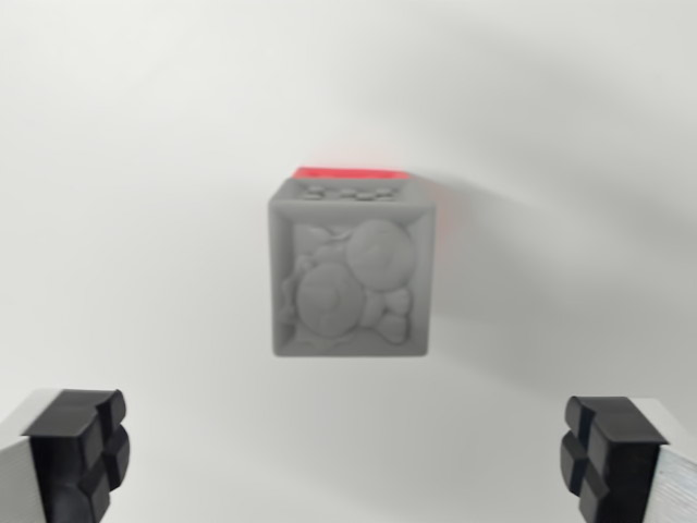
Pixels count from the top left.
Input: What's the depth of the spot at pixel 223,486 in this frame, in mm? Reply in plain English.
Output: It's roughly 326 mm from the lens.
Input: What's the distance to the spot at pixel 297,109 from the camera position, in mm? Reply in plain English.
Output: Maybe 265 mm.
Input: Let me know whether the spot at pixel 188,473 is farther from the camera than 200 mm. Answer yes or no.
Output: yes
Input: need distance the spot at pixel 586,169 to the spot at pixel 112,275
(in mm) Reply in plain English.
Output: Around 246 mm, point to point.
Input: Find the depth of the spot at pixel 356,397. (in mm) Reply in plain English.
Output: 309 mm, roughly.
